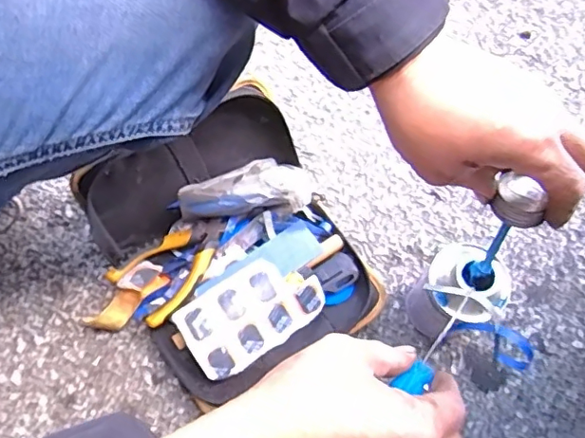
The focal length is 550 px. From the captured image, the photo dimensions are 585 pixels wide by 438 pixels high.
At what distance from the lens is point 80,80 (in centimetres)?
28.4

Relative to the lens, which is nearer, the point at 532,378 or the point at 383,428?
the point at 383,428

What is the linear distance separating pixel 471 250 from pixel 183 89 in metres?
0.277

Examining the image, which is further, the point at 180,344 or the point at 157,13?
the point at 180,344

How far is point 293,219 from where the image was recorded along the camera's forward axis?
1.750 ft

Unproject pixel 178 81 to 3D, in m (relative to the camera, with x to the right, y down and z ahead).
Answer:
(-0.063, -0.077, 0.305)

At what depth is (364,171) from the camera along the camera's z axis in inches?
23.07

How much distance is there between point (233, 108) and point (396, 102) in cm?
23.5

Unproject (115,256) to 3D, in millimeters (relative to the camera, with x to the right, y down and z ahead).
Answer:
(-163, 35, 508)

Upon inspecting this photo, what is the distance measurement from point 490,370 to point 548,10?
1.455 ft

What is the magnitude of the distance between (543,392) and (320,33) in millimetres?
403

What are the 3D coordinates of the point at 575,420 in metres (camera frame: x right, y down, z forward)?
(0.256, 0.183, 0.498)

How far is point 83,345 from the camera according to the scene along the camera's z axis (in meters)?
0.509

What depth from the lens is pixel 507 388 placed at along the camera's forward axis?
1.663ft

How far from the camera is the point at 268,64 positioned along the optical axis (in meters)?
0.632

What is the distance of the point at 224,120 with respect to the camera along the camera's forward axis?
502 mm

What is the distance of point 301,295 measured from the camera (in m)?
0.489

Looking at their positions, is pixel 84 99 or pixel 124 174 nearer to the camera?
pixel 84 99

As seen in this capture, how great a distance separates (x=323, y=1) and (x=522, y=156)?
0.422ft

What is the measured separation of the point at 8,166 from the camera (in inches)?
12.18

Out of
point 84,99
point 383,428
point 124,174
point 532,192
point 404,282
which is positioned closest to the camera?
point 383,428

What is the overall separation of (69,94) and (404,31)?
6.87 inches

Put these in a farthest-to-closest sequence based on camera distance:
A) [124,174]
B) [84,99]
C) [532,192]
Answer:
1. [124,174]
2. [532,192]
3. [84,99]
